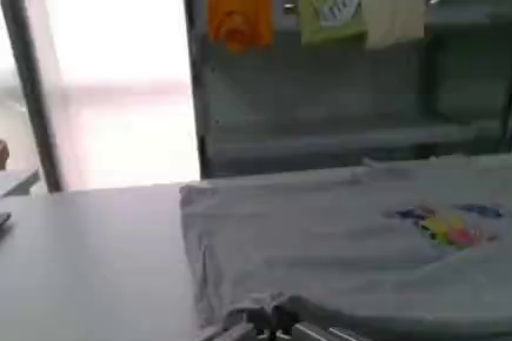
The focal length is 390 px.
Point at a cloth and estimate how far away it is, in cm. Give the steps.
Position in the image: (240, 18)
Opposite edges: (208, 26), (272, 26)
Size in the image = 272 - 208 = 64 px
Real size: about 17.8 cm
Distance from the camera = focal length * real size / size in the image = 390 * 17.8 / 64 = 108.5 cm
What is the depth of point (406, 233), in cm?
44.2
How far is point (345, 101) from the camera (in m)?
1.57
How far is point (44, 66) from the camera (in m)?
1.61
